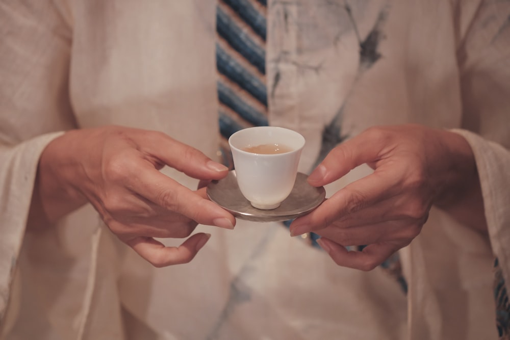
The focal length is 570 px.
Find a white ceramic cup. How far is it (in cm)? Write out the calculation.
Location: (266, 167)
Edge pixels: (265, 209), (266, 126)
Span in the image = √((266 − 265)² + (209 − 126)²) = 83 px
Real span ≈ 6.8 cm
Depth = focal length × real span / span in the image = 570 × 6.8 / 83 = 46.7 cm
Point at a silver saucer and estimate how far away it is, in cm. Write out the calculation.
Location: (282, 213)
Edge pixels: (209, 198), (322, 202)
Span in the image = √((322 − 209)² + (202 − 198)²) = 113 px
Real span ≈ 9.7 cm
Depth = focal length × real span / span in the image = 570 × 9.7 / 113 = 48.9 cm
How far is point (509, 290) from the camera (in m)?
0.55
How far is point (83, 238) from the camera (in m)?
0.66
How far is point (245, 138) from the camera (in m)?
0.49
